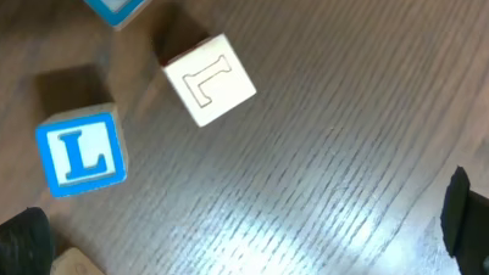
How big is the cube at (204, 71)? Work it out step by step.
True size ≈ 3.0 cm
Edge pixels: (192, 50), (228, 110)
Size in the image = √((228 - 192)² + (110 - 50)²) = 70 px
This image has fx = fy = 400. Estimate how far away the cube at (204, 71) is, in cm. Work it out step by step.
Depth = focal length · true size / size in the image = 400 · 3.0 / 70 = 17.1 cm
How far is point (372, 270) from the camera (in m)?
0.24
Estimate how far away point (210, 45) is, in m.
0.17
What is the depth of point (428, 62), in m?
0.23
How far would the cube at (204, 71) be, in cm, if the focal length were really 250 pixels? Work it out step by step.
Depth = focal length · true size / size in the image = 250 · 3.0 / 70 = 10.7 cm
